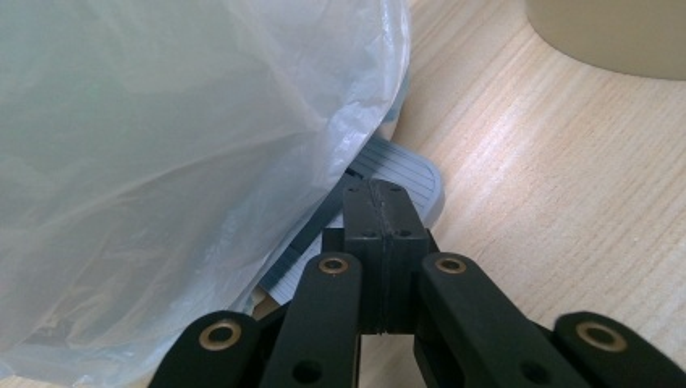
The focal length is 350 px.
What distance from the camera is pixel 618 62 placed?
4.65 inches

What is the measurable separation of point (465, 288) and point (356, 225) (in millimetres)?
29

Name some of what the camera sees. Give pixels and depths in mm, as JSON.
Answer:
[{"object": "bin pedal", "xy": [405, 173], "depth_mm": 122}]

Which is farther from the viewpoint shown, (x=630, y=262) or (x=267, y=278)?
(x=267, y=278)

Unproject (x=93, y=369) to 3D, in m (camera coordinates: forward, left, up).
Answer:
(0.098, 0.071, -0.050)

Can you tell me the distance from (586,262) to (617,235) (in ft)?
0.037

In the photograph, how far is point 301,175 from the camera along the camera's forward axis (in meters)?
0.102

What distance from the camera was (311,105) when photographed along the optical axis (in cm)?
9.5

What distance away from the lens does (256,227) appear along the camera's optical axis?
0.100m

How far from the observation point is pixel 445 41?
0.167 m

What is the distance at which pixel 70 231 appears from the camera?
6.5cm

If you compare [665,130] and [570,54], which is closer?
[665,130]

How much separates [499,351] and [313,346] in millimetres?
26

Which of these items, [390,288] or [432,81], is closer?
[390,288]

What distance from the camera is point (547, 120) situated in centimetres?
12.1

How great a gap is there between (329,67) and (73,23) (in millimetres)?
60

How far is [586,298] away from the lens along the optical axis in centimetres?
9.1

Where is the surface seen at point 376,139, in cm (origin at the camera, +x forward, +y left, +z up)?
(13.1, -1.2, 2.0)
